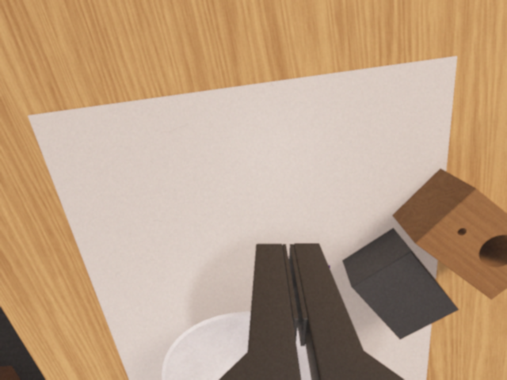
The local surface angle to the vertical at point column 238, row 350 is 90°.
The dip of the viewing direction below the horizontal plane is 69°.
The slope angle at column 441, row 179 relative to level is 90°.
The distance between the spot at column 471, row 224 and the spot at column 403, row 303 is 7.4 cm.
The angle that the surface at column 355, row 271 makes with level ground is 90°.
